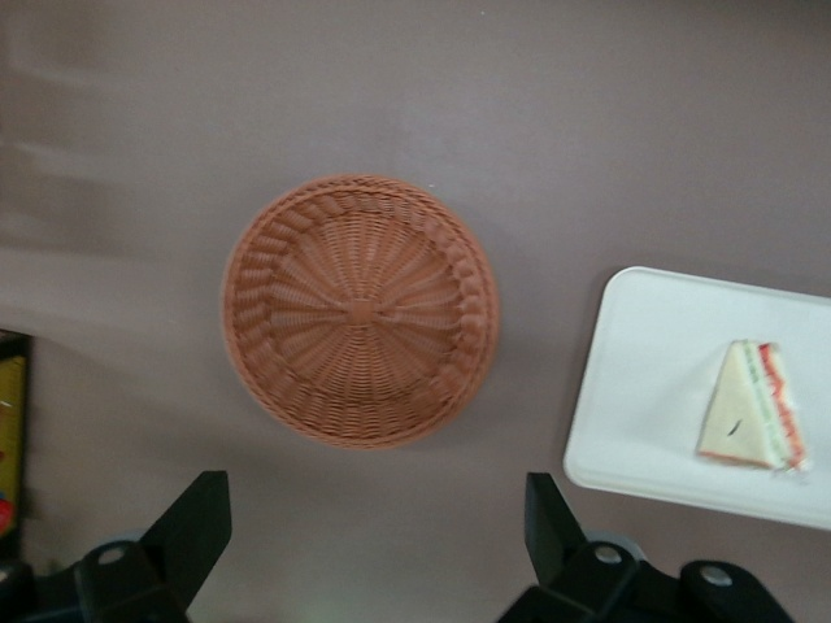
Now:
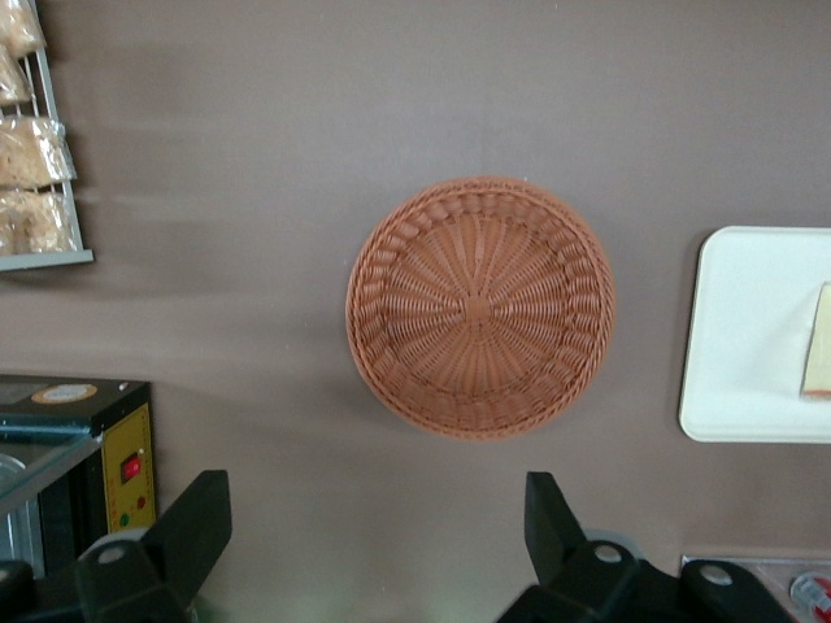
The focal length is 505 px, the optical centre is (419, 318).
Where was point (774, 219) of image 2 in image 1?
[687, 266]
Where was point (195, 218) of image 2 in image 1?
[95, 178]
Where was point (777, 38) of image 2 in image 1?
[707, 78]
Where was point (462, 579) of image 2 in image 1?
[323, 588]
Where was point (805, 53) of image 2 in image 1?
[734, 99]
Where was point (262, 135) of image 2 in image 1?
[170, 103]
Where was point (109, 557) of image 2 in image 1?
on the gripper
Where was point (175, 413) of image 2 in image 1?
[54, 371]
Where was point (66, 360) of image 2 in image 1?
out of view
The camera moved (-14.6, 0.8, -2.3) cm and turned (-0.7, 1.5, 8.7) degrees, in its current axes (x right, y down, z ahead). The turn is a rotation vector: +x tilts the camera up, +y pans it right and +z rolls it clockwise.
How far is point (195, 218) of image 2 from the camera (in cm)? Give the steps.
Match in image 1: (95, 178)
Lens distortion: small
Corrected for the turn = (95, 178) rotated by (0.7, -1.5, -8.7) degrees = (57, 222)
Disparity in x = 57 - 195 = -138 px
Pixels from centre = 57 - 419 = -362 px
Depth = (focal length * move right - pixels from centre * move ahead) / disparity = (505 * (-14.6) - (-362) * (-2.3)) / (-138) = (-7373 - 832.6) / (-138) = -8205.6 / (-138) = 59.5 cm
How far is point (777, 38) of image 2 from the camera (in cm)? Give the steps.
Match in image 1: (707, 78)
Lens distortion: small
Corrected for the turn = (707, 78) rotated by (0.7, -1.5, -8.7) degrees = (652, 34)
Disparity in x = 652 - 777 = -125 px
Pixels from centre = 652 - 419 = 233 px
Depth = (focal length * move right - pixels from centre * move ahead) / disparity = (505 * (-14.6) - 233 * (-2.3)) / (-125) = (-7373 - (-535.9)) / (-125) = -6837.1 / (-125) = 54.7 cm
